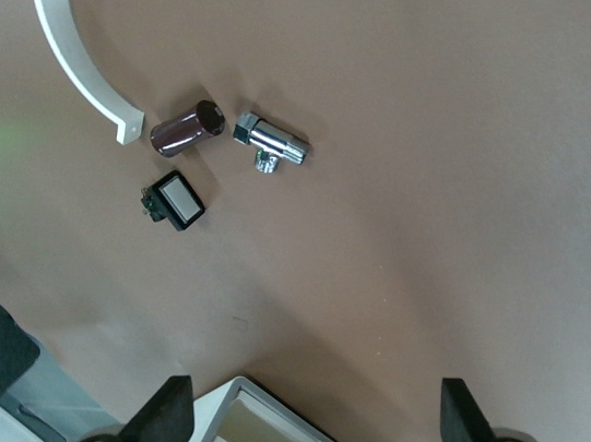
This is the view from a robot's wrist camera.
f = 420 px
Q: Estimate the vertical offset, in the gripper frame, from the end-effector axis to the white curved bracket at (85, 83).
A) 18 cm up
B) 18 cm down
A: A
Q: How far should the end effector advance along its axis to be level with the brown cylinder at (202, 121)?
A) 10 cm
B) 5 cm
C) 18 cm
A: C
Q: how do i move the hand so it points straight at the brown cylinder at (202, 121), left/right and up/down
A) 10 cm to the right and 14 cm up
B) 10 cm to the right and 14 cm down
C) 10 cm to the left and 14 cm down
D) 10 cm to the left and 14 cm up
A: D
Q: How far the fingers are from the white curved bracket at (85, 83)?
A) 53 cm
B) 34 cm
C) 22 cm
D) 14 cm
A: B
